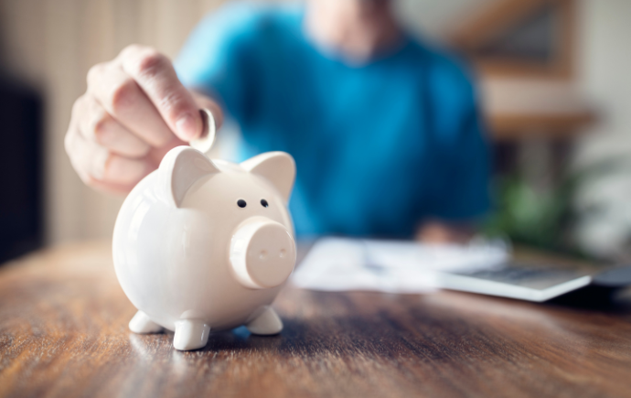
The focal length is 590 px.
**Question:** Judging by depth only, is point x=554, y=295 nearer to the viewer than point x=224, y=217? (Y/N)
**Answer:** N.

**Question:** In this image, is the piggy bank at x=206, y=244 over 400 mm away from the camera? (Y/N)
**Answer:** N.

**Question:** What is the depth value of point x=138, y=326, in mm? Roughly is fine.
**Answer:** It's about 368 mm away.

